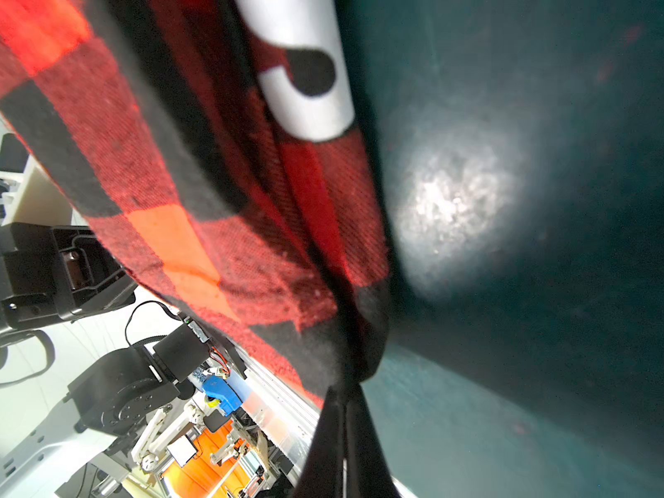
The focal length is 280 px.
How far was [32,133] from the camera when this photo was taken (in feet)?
0.268

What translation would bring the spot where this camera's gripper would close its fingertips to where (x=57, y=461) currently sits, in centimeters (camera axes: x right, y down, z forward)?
(-30.5, 17.2, 22.5)

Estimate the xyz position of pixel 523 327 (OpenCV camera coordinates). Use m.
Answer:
(0.044, 0.017, 0.063)

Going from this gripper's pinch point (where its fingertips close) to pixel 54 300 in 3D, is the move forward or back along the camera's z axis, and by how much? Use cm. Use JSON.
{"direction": "forward", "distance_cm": 11.0}

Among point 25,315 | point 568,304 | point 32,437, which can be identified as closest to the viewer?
point 568,304

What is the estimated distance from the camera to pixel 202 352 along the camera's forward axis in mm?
415

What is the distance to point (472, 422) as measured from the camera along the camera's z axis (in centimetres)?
9.6

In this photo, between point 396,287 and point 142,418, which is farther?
point 142,418

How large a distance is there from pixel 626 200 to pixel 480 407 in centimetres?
7.2

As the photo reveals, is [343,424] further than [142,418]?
No

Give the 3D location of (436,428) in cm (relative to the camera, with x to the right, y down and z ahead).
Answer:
(4.3, 6.9, 11.5)

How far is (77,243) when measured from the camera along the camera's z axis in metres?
0.210

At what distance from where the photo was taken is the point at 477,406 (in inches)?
3.52

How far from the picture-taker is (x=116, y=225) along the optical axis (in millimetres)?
92

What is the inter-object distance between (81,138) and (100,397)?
36.6cm

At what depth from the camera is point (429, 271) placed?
73 millimetres

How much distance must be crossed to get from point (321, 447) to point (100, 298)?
234 millimetres

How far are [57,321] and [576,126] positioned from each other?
0.981 ft

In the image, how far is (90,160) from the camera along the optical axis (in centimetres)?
8.0

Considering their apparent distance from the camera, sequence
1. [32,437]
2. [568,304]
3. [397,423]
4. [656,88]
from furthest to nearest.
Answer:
[32,437]
[397,423]
[568,304]
[656,88]

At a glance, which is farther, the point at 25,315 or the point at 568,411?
the point at 25,315

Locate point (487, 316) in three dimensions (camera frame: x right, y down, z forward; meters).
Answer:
(0.038, 0.015, 0.068)

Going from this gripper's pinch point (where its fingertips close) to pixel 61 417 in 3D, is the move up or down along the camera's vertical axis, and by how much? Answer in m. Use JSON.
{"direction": "down", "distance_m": 0.123}

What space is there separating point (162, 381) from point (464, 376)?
1.359 ft

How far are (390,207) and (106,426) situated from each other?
440 millimetres

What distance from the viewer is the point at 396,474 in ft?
0.600

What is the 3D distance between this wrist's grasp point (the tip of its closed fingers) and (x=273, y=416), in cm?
42.9
